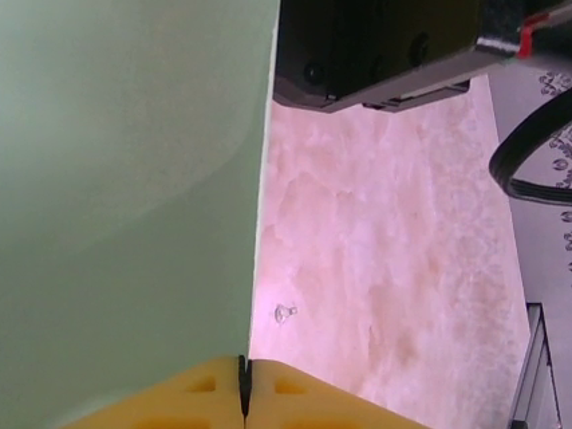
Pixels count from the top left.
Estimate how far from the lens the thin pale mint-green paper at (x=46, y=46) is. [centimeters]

11.2

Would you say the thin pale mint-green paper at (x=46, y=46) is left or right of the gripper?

left

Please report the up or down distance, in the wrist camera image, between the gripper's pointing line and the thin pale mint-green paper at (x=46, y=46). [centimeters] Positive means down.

-5.1

